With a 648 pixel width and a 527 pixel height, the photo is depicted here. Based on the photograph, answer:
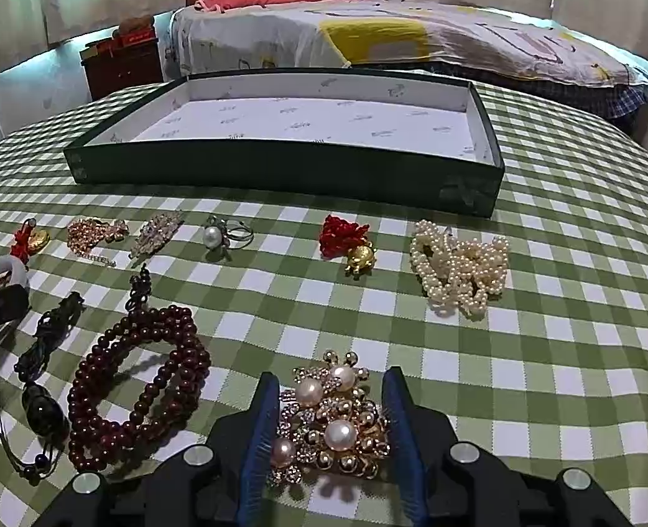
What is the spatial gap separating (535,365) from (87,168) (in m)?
0.33

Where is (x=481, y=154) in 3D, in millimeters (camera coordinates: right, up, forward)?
(114, 81, 254)

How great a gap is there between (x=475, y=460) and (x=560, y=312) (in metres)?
0.12

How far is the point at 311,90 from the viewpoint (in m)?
0.39

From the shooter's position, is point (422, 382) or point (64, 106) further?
point (64, 106)

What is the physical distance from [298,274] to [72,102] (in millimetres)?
2693

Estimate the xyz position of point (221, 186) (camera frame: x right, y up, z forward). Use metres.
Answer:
(-0.069, 0.053, 0.249)

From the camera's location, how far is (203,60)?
1.33 m

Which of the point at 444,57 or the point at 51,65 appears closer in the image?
the point at 444,57

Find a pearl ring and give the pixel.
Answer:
(224, 236)

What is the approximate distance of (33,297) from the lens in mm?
176

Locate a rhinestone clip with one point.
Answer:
(157, 234)

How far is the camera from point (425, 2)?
6.420 ft

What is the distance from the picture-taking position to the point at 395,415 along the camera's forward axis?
3.64 inches

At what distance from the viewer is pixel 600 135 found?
0.35 metres

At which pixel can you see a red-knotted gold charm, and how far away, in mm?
[350,243], 189 mm

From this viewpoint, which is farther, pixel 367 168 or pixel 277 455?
pixel 367 168

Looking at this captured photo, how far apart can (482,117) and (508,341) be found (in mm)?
200

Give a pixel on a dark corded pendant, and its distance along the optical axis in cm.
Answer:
(41, 409), 11.1 cm

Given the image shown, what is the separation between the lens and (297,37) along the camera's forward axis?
0.61m

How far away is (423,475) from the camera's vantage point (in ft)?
0.22
